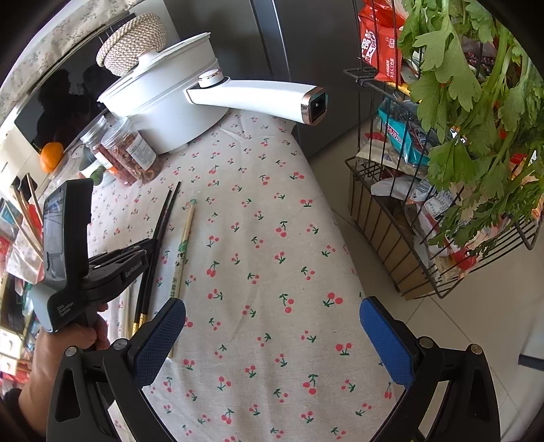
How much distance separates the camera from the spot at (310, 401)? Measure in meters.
It's about 0.135 m away.
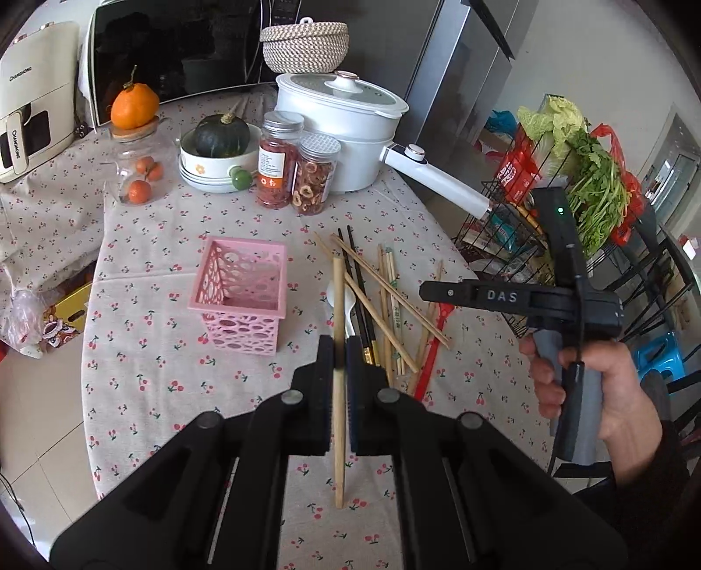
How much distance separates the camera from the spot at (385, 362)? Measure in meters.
It's about 0.294 m away.
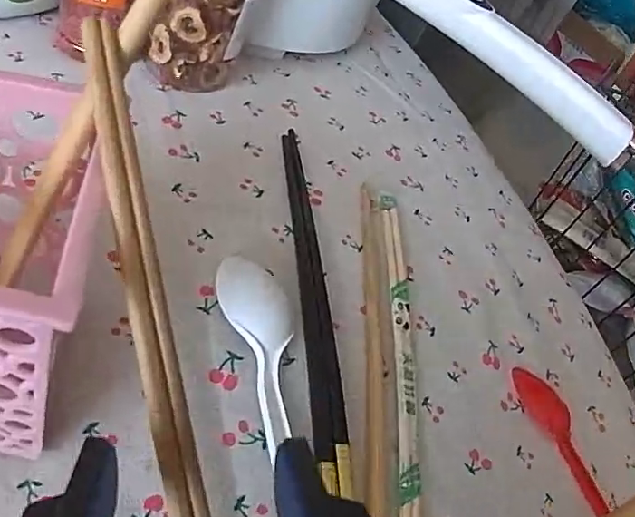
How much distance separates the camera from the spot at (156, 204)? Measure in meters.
It's about 0.254 m away.
